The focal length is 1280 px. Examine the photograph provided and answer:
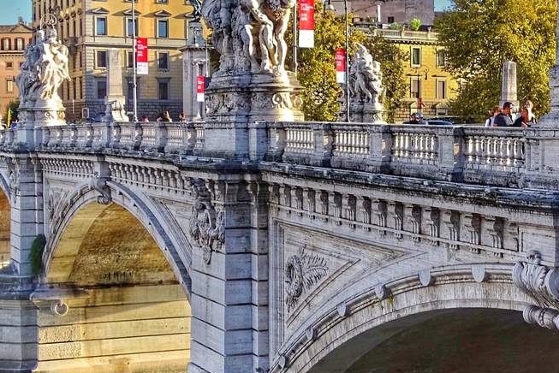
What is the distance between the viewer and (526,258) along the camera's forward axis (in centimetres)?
1380

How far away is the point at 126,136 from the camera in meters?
31.2

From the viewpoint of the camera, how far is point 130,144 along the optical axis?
99.2ft

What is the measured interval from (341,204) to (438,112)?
136 feet

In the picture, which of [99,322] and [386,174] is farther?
[99,322]

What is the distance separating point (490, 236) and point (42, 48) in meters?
29.1

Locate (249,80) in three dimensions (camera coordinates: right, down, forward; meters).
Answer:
(-0.52, -1.84, 22.47)

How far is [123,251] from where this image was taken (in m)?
38.3

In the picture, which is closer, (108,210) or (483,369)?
(483,369)

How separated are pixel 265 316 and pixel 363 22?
5446 cm

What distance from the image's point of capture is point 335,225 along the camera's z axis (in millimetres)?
19266

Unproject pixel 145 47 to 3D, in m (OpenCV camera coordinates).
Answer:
(-4.39, -4.56, 42.60)

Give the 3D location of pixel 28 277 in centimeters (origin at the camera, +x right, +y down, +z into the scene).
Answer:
(-749, 274, 3898)

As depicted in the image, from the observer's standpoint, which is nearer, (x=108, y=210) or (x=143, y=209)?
(x=143, y=209)

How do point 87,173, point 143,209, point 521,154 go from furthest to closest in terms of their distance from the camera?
point 87,173, point 143,209, point 521,154

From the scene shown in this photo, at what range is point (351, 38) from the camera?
190ft

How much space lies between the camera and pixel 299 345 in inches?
817

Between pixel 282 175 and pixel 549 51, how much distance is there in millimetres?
28839

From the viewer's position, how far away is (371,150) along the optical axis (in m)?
18.0

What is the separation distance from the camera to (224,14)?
2285 centimetres

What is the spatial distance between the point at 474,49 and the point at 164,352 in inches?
696

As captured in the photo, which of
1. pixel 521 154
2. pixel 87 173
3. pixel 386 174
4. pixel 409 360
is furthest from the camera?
pixel 87 173

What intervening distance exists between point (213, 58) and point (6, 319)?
29.5m
